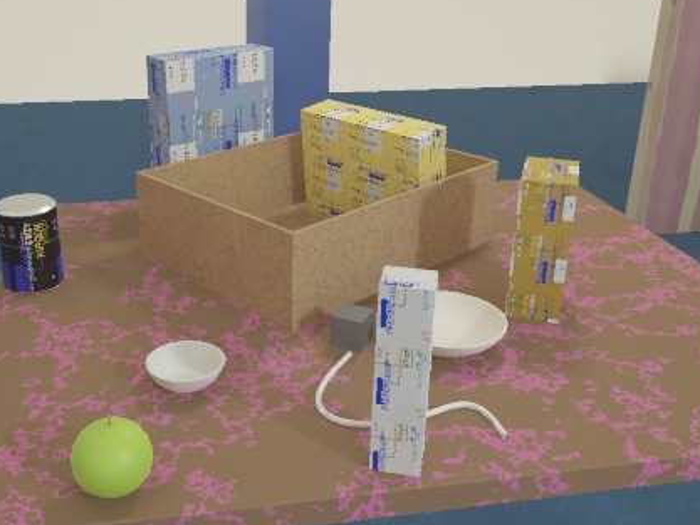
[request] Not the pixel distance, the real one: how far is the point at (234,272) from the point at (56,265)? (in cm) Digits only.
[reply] 22.8
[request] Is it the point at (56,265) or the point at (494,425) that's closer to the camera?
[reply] point at (494,425)
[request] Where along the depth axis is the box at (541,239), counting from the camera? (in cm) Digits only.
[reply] 94.9
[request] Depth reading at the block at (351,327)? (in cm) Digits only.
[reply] 89.6
